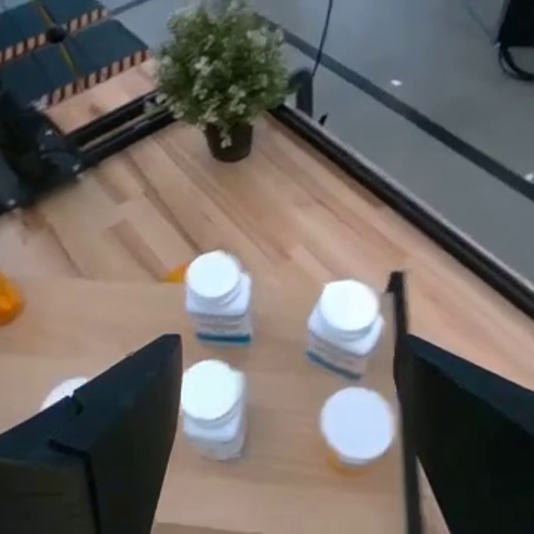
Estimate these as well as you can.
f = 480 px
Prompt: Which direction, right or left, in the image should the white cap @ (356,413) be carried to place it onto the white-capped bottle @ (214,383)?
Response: left

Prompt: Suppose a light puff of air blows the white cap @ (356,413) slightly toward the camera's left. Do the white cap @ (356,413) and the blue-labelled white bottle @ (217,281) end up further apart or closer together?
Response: closer together

